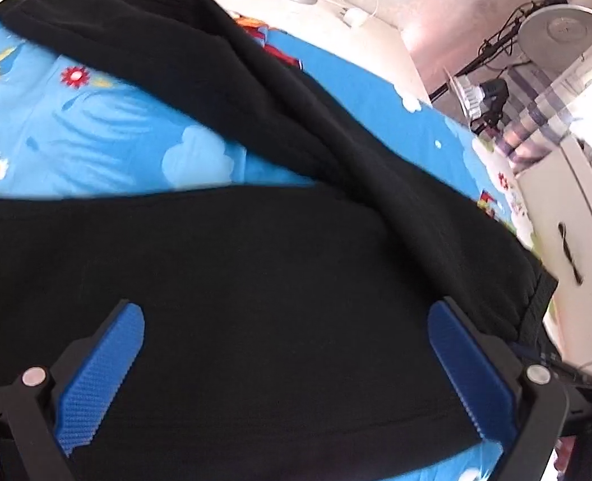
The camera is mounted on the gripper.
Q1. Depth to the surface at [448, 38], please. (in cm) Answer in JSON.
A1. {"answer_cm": 84.2}

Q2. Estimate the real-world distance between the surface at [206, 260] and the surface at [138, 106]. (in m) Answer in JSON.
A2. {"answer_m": 0.174}

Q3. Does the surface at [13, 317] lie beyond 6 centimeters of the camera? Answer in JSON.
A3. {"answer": true}

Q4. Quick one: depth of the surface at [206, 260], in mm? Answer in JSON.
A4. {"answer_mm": 225}

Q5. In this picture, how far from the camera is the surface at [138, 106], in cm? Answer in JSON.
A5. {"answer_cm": 28.4}

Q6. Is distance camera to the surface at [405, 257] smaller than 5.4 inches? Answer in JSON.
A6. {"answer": false}

